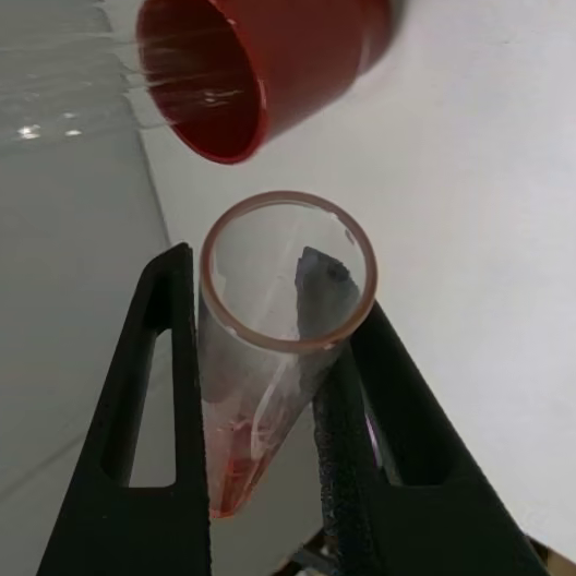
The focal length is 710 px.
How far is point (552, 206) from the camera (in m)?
0.311
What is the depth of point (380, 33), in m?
0.315
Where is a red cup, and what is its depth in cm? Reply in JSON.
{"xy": [273, 18], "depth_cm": 27.5}
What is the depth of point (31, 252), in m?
0.536
